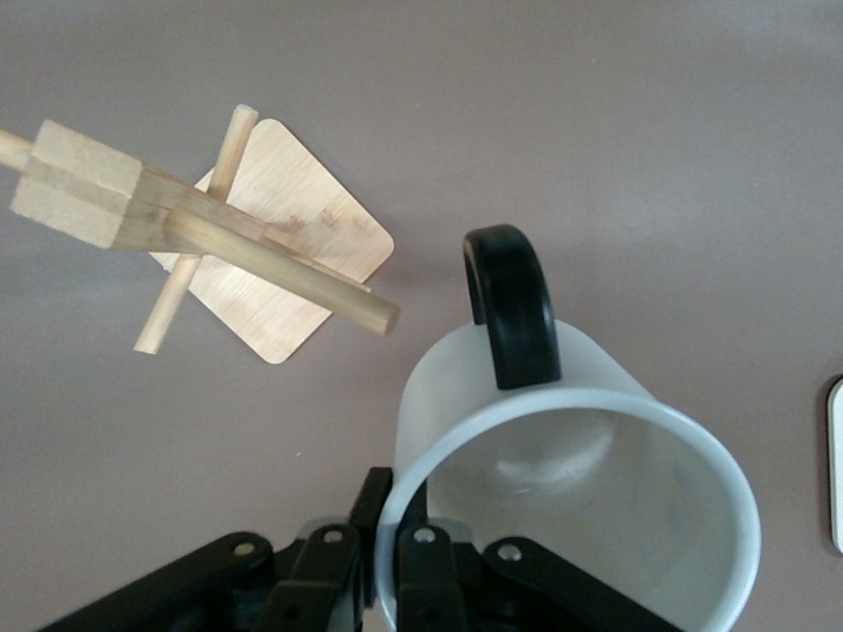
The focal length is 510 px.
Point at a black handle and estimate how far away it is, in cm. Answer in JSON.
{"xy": [507, 290], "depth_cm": 12.0}
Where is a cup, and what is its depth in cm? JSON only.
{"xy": [534, 440], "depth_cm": 20.3}
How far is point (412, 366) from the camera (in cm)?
49.0
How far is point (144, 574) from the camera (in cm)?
47.4
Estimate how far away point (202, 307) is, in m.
0.46
